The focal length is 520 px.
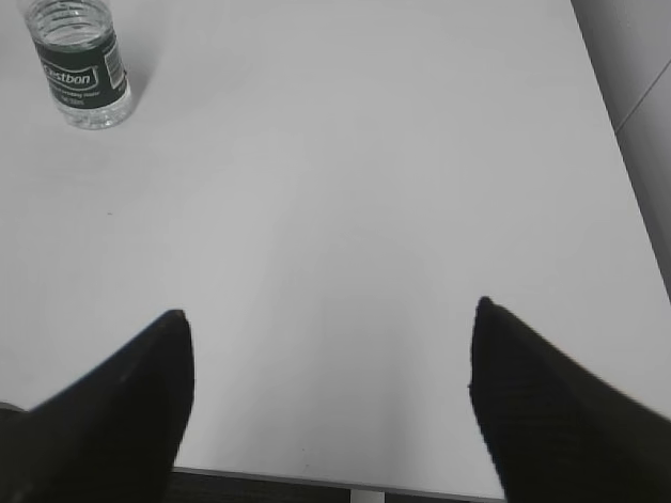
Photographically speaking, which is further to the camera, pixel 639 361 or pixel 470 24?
pixel 470 24

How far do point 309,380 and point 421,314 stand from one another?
99mm

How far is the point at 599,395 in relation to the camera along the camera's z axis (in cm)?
8.2

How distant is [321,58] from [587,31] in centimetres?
37.2

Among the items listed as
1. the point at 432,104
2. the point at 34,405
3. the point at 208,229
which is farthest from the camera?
the point at 432,104

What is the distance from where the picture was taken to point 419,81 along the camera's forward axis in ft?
1.80

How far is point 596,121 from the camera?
550 mm

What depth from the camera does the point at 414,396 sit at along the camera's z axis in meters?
0.36

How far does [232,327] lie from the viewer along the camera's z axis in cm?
37.3

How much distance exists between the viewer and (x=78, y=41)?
0.39 metres

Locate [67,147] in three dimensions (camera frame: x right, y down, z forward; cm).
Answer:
(-22.4, -8.7, 44.1)

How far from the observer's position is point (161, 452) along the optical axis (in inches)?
4.01

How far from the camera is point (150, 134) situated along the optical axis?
461 millimetres

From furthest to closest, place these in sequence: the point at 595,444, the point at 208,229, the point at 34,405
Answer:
the point at 208,229, the point at 34,405, the point at 595,444

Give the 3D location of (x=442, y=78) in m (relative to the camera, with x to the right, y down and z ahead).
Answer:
(0.115, -0.186, 0.557)

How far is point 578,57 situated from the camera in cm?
61.1

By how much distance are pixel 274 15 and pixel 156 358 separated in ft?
1.84

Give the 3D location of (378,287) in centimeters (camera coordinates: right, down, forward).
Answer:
(3.3, 2.8, 40.5)

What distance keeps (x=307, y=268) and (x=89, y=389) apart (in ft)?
1.05

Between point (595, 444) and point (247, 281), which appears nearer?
point (595, 444)

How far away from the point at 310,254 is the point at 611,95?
1.431 feet

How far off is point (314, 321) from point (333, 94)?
251 mm
